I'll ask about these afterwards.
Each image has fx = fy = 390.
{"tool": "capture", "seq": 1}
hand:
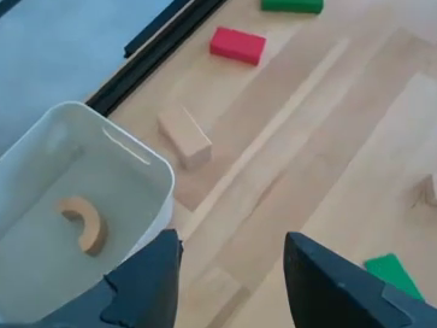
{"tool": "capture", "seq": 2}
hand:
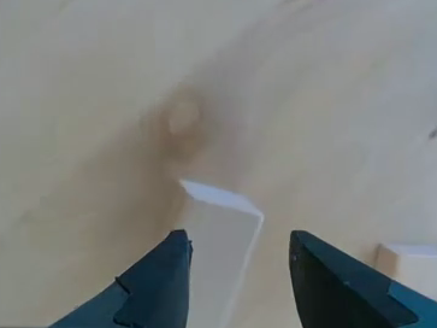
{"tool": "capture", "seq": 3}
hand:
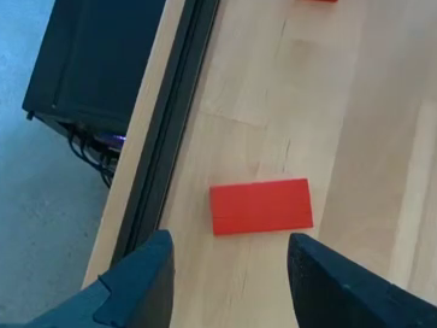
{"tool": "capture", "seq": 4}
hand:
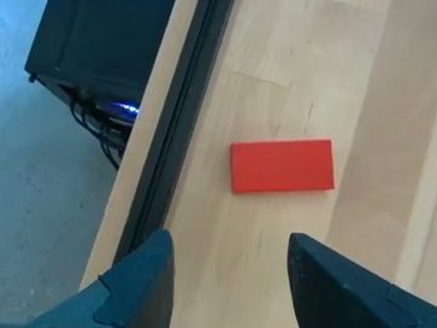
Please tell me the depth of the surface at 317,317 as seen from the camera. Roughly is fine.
8 cm.
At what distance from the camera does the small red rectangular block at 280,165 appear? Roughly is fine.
24 cm.
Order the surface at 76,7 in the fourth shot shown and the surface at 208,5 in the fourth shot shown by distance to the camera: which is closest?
The surface at 208,5 in the fourth shot shown.
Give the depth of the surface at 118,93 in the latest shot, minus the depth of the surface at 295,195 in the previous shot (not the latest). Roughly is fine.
37 cm.
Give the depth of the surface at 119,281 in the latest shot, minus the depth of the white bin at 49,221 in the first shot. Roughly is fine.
-31 cm.
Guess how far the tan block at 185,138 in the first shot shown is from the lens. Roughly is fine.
40 cm.
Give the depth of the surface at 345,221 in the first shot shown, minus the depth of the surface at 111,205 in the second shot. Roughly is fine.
23 cm.
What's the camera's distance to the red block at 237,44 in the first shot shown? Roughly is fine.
47 cm.
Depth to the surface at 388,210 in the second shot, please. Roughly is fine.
20 cm.
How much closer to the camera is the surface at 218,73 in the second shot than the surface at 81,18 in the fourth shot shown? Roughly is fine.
46 cm.
